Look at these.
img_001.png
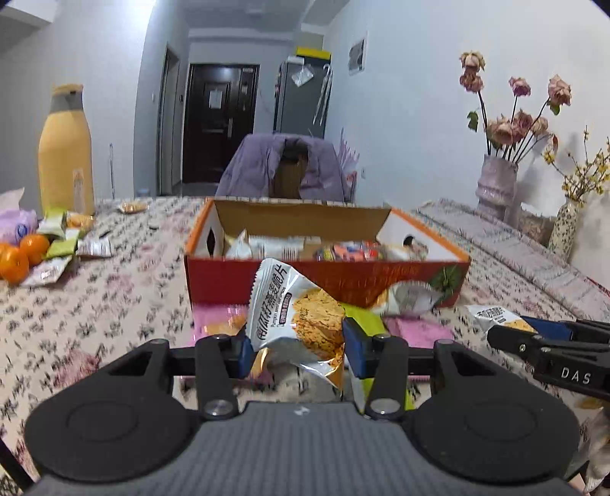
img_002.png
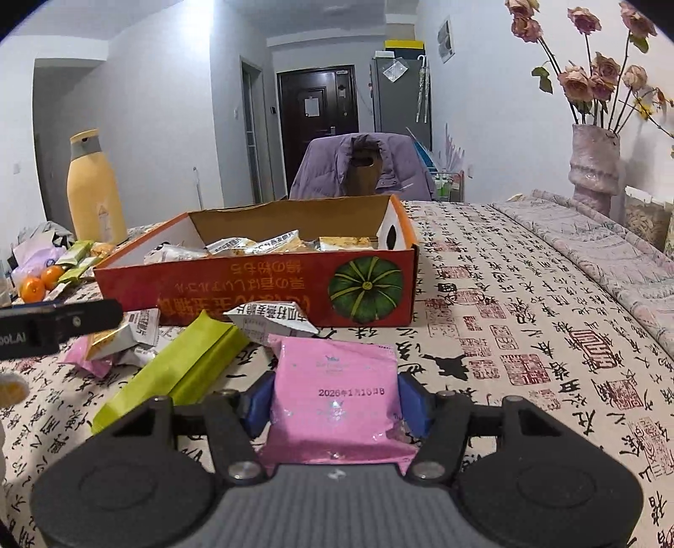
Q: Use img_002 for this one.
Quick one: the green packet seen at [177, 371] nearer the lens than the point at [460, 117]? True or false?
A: True
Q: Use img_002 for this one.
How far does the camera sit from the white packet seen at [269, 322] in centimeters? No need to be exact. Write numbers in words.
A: Twenty-one centimetres
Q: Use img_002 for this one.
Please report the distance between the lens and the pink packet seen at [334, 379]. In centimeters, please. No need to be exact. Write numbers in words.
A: Thirteen centimetres
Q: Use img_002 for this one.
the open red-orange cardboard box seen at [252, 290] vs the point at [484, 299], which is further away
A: The point at [484, 299]
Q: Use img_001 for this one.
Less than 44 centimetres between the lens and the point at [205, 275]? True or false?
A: True
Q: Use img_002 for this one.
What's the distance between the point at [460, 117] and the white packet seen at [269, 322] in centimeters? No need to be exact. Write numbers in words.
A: Two hundred twenty-two centimetres
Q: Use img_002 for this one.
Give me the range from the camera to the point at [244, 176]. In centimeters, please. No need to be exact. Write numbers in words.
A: Three hundred twenty centimetres
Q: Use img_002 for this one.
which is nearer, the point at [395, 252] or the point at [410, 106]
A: The point at [395, 252]
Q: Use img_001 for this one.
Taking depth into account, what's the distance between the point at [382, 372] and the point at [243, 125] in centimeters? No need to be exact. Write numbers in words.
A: Four hundred ninety-four centimetres
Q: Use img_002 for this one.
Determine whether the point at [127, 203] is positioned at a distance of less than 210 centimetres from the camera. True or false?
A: False
